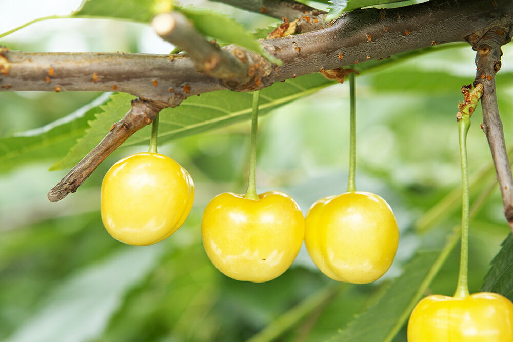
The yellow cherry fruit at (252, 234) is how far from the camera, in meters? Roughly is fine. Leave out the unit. 0.17
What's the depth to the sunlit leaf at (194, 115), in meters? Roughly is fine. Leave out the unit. 0.20
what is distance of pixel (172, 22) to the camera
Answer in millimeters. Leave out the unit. 129
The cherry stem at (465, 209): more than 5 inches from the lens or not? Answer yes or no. yes
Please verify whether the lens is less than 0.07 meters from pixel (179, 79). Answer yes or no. no
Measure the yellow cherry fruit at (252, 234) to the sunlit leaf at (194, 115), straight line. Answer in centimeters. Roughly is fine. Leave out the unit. 4
